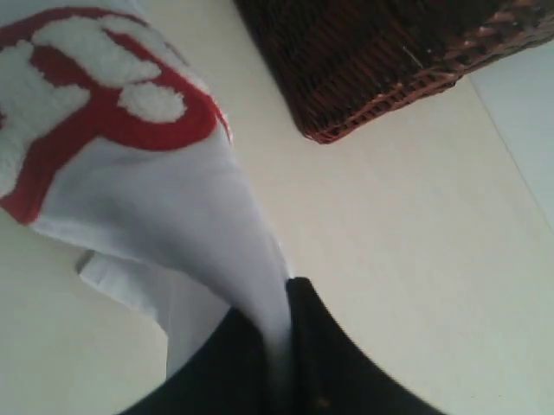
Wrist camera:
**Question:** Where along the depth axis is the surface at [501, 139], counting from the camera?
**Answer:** 58.3 cm

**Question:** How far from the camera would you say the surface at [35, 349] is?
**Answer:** 36.0 cm

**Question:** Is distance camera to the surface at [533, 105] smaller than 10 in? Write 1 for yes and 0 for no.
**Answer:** 0

